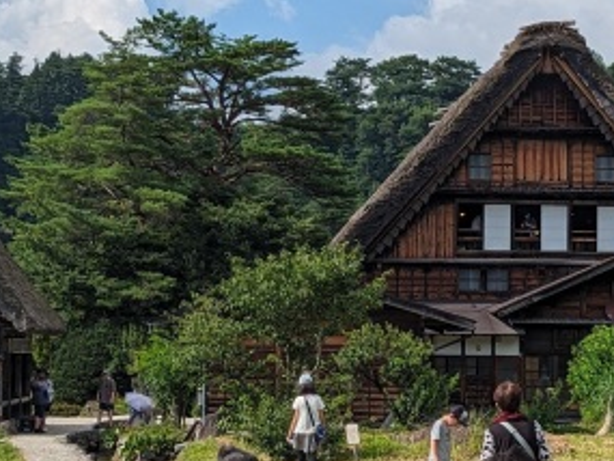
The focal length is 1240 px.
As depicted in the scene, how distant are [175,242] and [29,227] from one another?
20.0 feet

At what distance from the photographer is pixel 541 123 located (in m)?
33.1

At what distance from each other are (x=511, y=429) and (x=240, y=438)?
17.4 metres

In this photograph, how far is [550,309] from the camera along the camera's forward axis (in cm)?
3131

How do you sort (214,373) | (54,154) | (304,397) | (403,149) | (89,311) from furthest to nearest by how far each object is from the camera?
(403,149) > (54,154) > (89,311) > (214,373) > (304,397)

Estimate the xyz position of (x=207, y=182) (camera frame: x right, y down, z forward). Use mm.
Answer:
(-3514, -1720, 44892)

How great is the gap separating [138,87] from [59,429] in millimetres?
14929

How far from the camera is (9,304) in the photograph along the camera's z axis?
32.4 meters

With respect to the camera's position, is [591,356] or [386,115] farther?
[386,115]

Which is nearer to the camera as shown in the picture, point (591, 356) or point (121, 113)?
point (591, 356)

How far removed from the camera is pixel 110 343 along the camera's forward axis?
41818mm

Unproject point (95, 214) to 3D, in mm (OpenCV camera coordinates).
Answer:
(-7422, -551, 44679)

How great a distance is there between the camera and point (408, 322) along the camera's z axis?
3117 centimetres

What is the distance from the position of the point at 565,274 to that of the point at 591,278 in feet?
4.95

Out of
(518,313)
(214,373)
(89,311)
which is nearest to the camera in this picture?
(214,373)

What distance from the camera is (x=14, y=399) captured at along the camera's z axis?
115 ft

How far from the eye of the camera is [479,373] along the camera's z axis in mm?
31240

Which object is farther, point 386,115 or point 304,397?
point 386,115

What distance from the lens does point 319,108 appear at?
156 ft

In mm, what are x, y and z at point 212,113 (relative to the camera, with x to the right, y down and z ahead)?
(-3512, -4377, 47090)

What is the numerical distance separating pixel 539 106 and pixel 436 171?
3465 mm

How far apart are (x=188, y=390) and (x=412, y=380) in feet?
29.0

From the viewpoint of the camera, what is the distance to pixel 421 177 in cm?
3262
